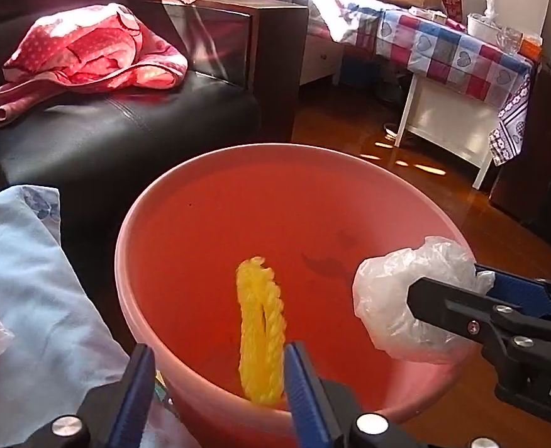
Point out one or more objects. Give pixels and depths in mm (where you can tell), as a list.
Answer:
- black armchair (99, 124): 629 mm
- yellow foam net (260, 332)
- red cloth (87, 49): 722 mm
- pink basin (288, 153): 304 mm
- crumpled white plastic bag (395, 307): 169 mm

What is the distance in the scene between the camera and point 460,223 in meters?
1.163

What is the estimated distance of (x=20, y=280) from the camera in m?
0.206

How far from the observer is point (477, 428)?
0.618 m

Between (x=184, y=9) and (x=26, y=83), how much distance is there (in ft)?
1.360

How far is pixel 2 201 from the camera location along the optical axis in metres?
0.252

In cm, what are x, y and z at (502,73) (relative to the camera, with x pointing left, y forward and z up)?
(-75.9, 104.9, 50.1)

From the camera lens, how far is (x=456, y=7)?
5.096 ft

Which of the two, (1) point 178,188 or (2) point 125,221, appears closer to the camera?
(2) point 125,221

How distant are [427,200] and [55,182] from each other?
0.527 metres

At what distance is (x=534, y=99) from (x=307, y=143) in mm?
832

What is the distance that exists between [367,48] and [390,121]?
459 millimetres

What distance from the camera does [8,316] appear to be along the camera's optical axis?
193mm

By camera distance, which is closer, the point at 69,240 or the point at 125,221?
the point at 125,221

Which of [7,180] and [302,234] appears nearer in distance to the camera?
[302,234]

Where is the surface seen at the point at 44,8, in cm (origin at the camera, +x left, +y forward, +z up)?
(57.1, 76.4, 58.3)

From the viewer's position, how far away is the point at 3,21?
2.272 feet

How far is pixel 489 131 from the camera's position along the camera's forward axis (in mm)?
1210
